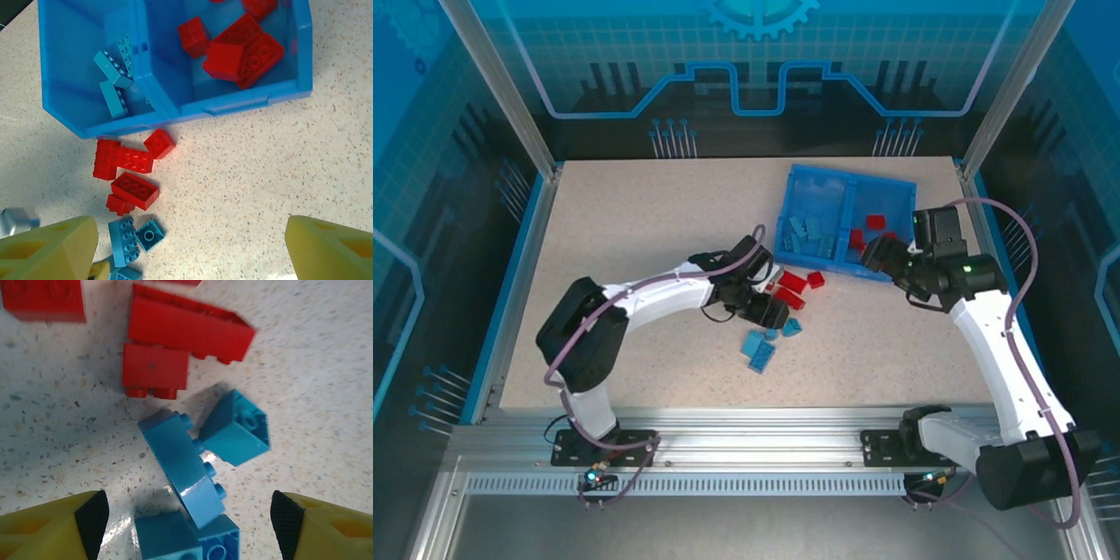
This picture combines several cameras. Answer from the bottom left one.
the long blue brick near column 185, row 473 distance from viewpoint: 12 cm.
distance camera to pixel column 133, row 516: 14 cm.
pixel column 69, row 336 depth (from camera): 12 cm.
